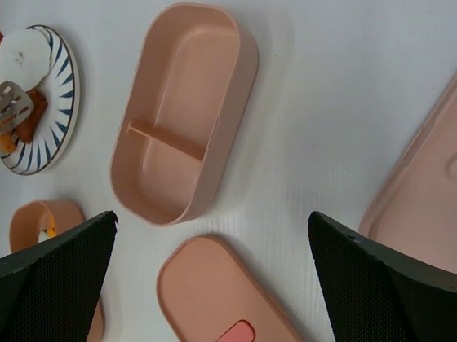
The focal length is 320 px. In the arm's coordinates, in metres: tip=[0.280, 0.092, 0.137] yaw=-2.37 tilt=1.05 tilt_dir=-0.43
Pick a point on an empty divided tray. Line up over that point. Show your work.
Empty divided tray: at (181, 113)
Spot straight below the gripper: (293, 207)
Offset right in the image: about -0.107 m
Offset up in the image: about 0.088 m
Image right, in the arm's axes = (cos(yaw), sin(yaw)) = (cos(-2.37), sin(-2.37)) = (-0.717, -0.697)
Image up, in the arm's axes = (-sin(yaw), cos(yaw)) = (0.697, -0.717)
Move = offset right * image right + offset up * image up = -0.107 * (-0.717, -0.697) + 0.088 * (0.697, -0.717) = (0.138, 0.011) m
Target = tip + move = (0.280, 0.092) + (0.138, 0.011) = (0.418, 0.103) m
Distance to move = sqrt(0.138^2 + 0.011^2) = 0.138 m
Already lined up (within 0.02 m)? 0.138 >= 0.02, so no
